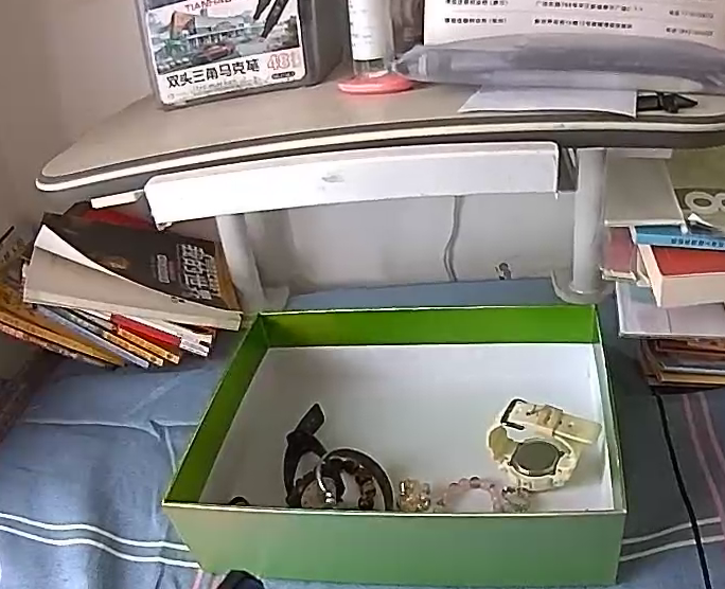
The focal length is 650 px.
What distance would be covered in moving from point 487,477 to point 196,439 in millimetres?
205

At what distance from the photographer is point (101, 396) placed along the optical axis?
2.004ft

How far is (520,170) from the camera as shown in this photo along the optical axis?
34.6 cm

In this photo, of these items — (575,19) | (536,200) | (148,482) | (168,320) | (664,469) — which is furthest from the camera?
(536,200)

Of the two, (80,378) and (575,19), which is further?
(80,378)

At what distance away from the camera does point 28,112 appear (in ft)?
2.206

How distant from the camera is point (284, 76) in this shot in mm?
479

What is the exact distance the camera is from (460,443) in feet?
1.557

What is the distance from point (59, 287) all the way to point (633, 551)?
51.3 cm

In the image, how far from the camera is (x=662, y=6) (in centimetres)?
43.6

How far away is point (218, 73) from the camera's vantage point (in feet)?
1.586

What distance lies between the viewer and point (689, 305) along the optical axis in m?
0.404

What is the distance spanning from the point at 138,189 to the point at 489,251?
0.413m

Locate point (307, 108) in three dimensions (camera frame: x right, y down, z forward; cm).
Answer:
(-4.1, -12.4, 42.8)

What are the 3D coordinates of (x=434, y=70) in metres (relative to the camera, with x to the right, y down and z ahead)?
(0.038, -0.140, 0.389)

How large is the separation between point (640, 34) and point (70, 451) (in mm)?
598

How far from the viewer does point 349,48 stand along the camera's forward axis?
1.657 ft

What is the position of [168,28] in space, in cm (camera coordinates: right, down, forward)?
(-16.2, -20.7, 46.7)

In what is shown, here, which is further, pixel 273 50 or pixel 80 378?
pixel 80 378

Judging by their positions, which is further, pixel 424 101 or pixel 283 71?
pixel 283 71

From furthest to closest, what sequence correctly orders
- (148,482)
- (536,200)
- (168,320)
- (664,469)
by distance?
(536,200) → (168,320) → (148,482) → (664,469)

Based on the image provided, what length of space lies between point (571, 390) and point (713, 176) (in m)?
0.201

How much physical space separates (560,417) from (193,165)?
0.280m
